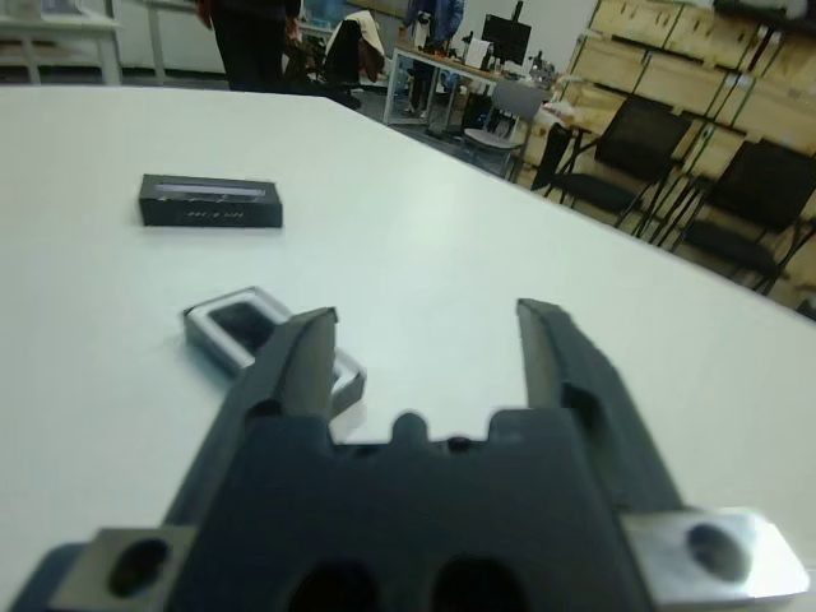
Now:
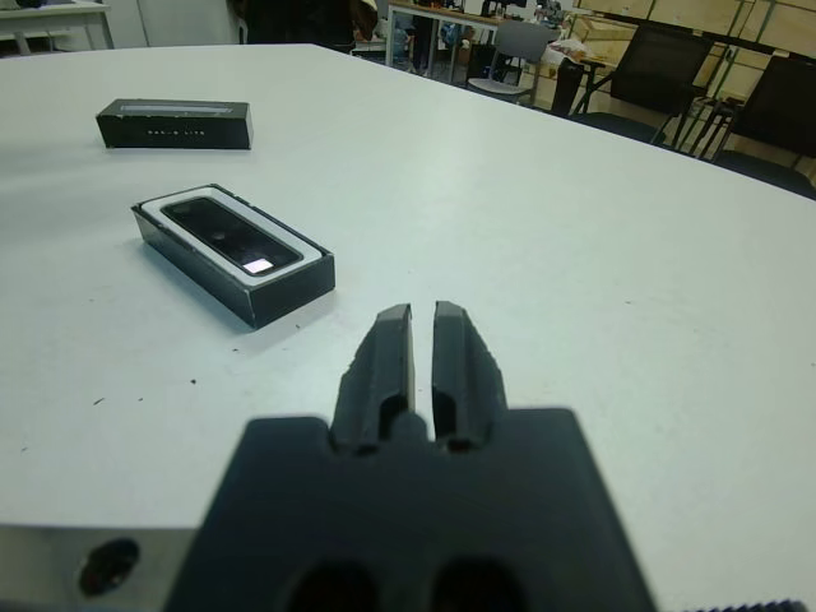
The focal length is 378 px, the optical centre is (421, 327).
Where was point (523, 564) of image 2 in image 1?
on the gripper
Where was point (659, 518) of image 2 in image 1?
out of view
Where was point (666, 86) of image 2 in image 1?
[646, 156]
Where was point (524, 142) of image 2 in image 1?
[522, 232]
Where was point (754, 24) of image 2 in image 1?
[730, 109]
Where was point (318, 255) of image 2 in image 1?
[353, 377]
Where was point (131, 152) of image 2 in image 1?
[168, 231]
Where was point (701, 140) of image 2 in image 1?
[676, 209]
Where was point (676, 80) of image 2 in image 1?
[656, 153]
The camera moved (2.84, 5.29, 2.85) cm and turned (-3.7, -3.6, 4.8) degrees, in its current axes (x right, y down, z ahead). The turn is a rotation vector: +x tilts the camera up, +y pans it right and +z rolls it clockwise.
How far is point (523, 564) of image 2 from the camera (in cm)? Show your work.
Same point in image 1: it moves with the camera, so can't triangulate
Depth by eye ~ 4.3 cm
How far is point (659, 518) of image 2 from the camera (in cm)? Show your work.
Same point in image 1: out of view, so can't triangulate
Depth by eye ~ 13.2 cm
